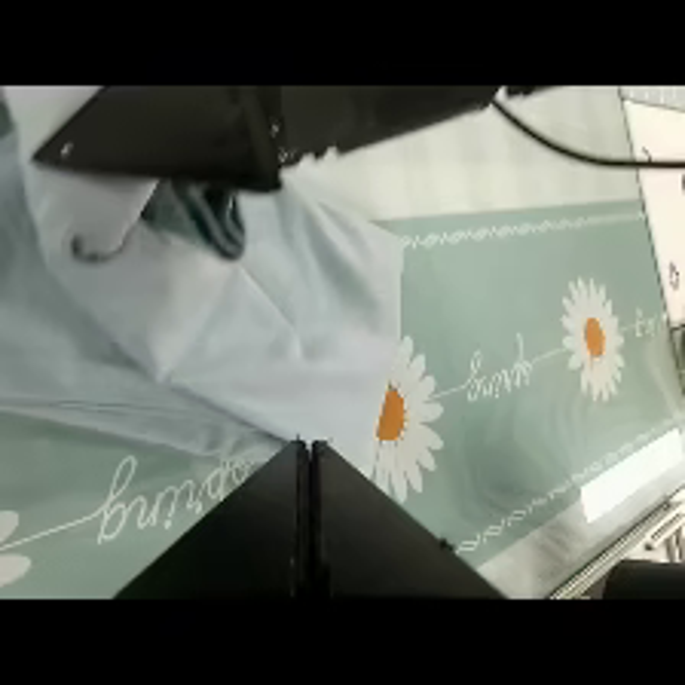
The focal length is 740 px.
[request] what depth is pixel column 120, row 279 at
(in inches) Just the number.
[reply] 15.2
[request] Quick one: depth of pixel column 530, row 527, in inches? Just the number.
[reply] 23.8
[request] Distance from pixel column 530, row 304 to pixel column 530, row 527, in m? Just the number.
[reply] 0.194
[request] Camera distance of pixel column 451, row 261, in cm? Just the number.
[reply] 58.3
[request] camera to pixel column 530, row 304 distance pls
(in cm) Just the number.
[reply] 65.2
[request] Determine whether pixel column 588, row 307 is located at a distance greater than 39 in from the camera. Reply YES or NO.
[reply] NO.
